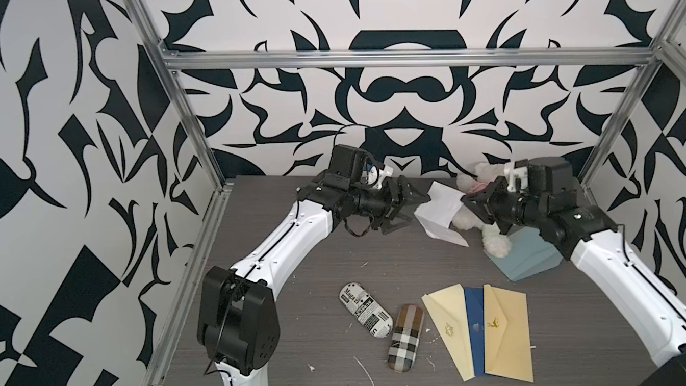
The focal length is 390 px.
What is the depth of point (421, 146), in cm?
116.6
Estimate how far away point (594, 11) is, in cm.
87.9
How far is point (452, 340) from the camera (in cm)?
89.3
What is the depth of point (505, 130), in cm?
113.5
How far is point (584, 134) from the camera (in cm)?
113.4
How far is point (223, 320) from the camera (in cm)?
52.0
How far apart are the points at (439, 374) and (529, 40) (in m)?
0.81
